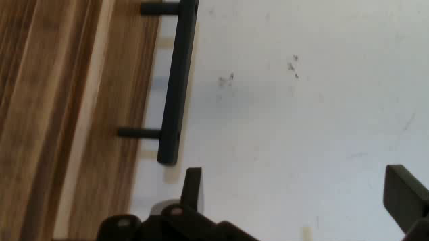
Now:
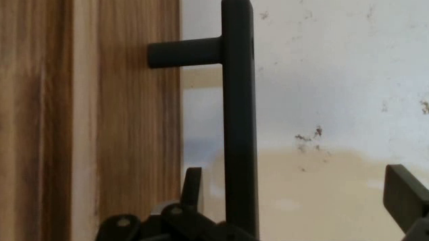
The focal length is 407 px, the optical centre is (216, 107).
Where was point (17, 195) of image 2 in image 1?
[71, 32]
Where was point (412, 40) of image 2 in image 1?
[288, 31]
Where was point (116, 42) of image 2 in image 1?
out of view
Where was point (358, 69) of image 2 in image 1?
[258, 44]
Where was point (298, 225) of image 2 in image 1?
[212, 127]
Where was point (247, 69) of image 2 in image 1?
[190, 16]
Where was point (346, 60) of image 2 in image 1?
[252, 39]
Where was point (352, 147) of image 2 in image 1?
[248, 85]
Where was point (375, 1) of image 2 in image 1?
[272, 9]
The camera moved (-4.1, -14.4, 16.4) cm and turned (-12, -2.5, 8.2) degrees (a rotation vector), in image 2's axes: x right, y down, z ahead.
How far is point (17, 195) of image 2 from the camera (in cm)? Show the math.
Same point in image 1: (71, 32)
Lens distortion: small
With the camera's turn undone = (71, 32) rotated by (12, 2.5, -8.2) degrees = (67, -37)
Disparity in y = -37 - 195 = -232 px
Pixels from centre = -37 - 107 = -144 px
Depth = (focal length × move down - pixels from centre × move ahead) / disparity = (407 × (-14.4) - (-144) × 16.4) / (-232) = (-5860.8 - (-2361.6)) / (-232) = -3499.2 / (-232) = 15.1 cm
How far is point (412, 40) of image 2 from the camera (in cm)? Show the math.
Same point in image 1: (288, 31)
Lens distortion: small
With the camera's turn undone = (288, 31) rotated by (12, 2.5, -8.2) degrees = (293, -75)
Disparity in x = 293 - 412 = -119 px
Pixels from centre = 293 - 216 = 77 px
Depth = (focal length × move right - pixels from centre × move ahead) / disparity = (407 × (-4.1) - 77 × 16.4) / (-119) = (-1668.7 - 1262.8) / (-119) = -2931.5 / (-119) = 24.6 cm
